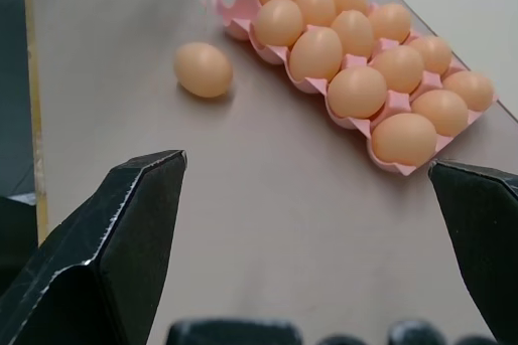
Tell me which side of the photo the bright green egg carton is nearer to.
The egg carton is pink, not green, and it is nearer to the right side.
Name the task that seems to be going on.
Probably placing eggs in a carton.
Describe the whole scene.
A pink carton filled with brown eggs sits on a pale, greyish surface near the top right, and one more brown egg lies on the surface to its left. Dark gripper fingers reach in from the left and right edges of the photo. A yellowish strip runs along the left edge of the surface.
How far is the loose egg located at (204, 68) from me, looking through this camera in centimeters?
28.8 cm.
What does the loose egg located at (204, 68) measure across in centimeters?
Somewhere near 4.2 cm.
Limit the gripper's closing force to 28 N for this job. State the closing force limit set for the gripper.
The gripper's closing force is limited to 28 N.
